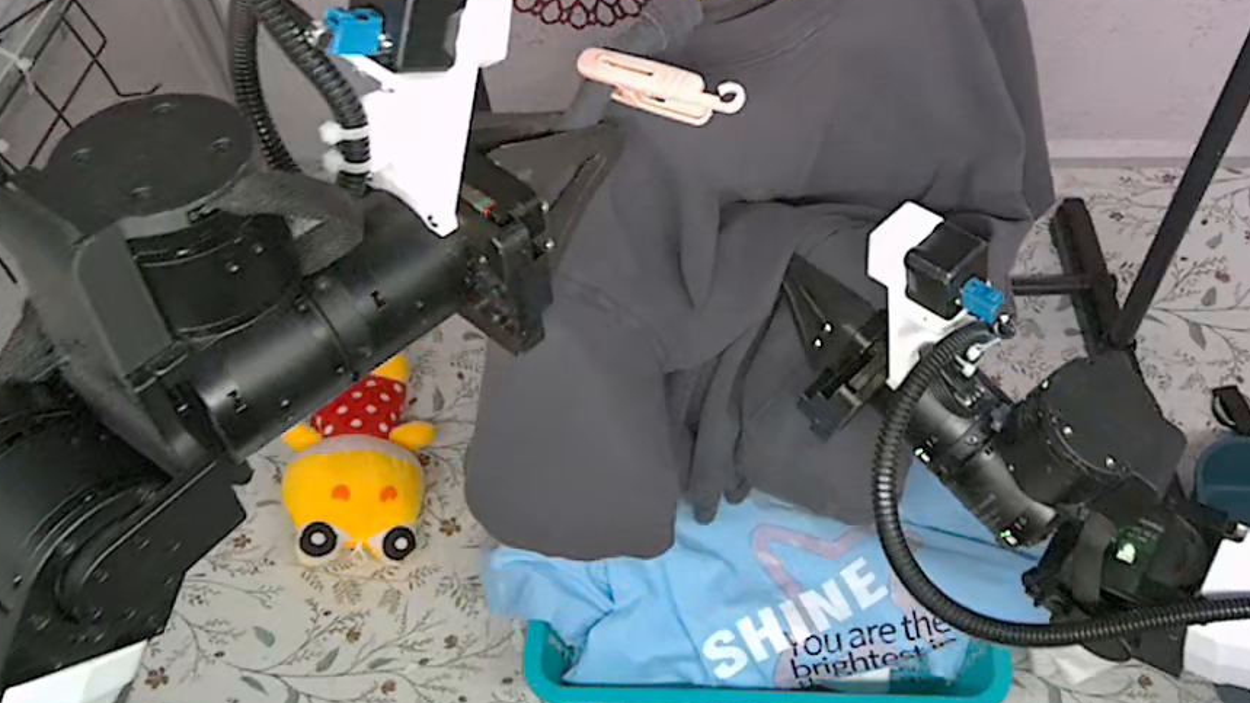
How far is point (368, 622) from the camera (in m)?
0.904
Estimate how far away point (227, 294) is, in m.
0.335
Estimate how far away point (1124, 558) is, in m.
0.527
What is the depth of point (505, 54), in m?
0.390
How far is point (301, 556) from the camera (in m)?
0.882
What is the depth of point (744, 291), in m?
0.580
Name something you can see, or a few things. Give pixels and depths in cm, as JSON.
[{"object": "teal laundry basket", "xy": [981, 700], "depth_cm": 76.3}]
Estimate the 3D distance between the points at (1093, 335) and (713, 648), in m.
0.504
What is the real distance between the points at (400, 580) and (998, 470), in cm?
59.7
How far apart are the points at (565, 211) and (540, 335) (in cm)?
6.4
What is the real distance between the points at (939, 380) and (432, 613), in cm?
56.5
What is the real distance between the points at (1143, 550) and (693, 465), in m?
0.285
